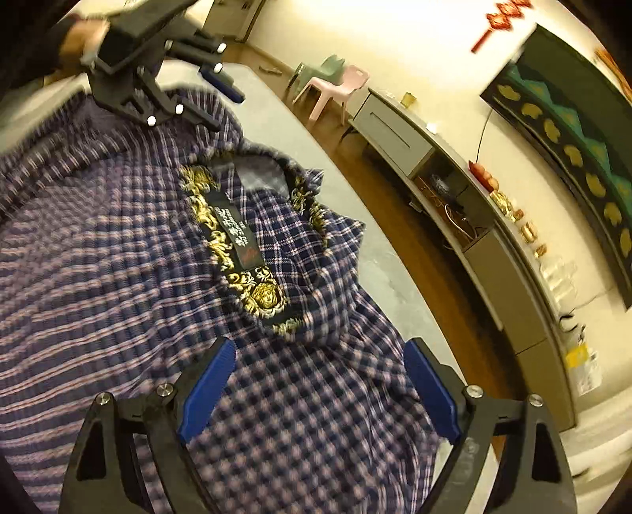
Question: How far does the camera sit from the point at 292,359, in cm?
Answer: Looks like 16.6 cm.

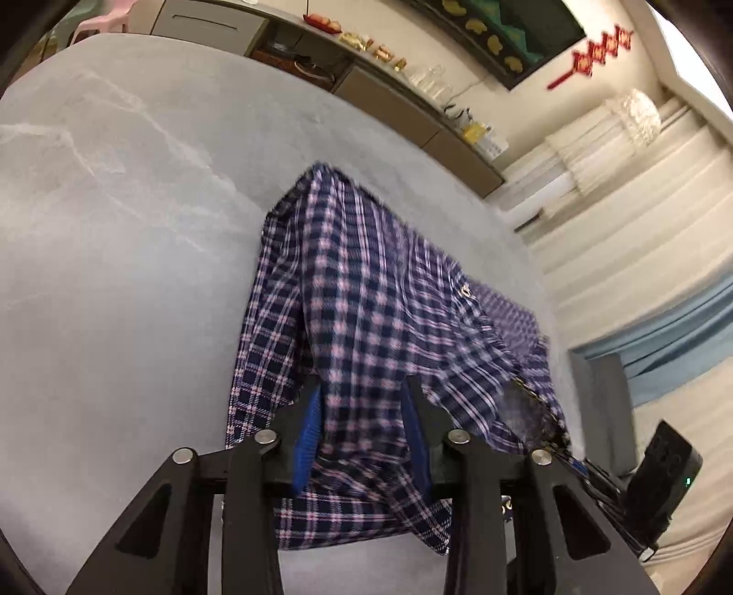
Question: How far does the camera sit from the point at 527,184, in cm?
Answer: Looks like 148.7 cm.

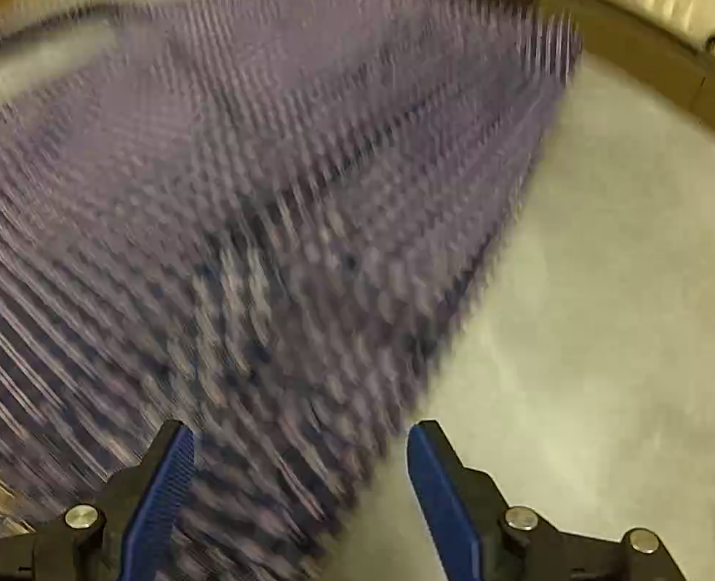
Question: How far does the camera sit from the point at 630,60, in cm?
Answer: Looks like 101.2 cm.

